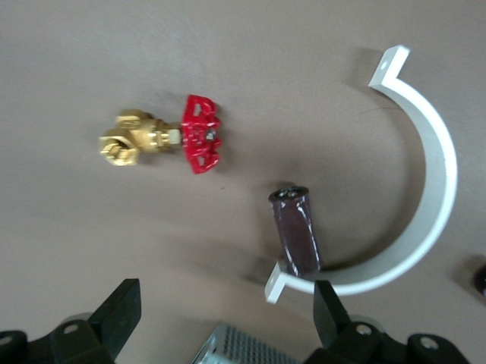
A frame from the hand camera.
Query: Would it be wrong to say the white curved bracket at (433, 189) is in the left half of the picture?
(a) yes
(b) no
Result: (a)
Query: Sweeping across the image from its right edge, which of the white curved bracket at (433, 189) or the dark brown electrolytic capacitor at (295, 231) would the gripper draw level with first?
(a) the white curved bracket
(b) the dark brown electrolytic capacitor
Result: (a)
